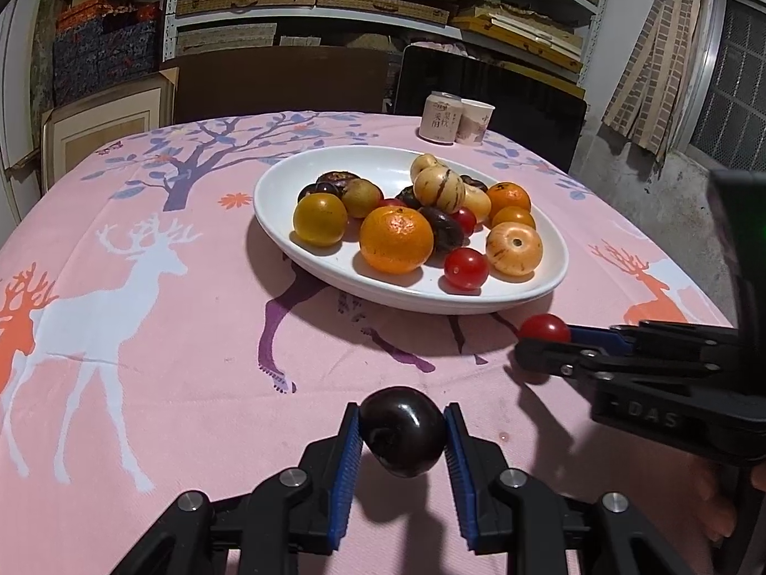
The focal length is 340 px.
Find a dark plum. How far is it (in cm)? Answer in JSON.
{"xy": [402, 429], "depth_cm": 10.5}
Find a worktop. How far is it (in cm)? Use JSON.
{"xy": [184, 397], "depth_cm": 14.1}
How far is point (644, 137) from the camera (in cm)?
101.8
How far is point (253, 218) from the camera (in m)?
0.258
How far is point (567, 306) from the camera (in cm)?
25.6
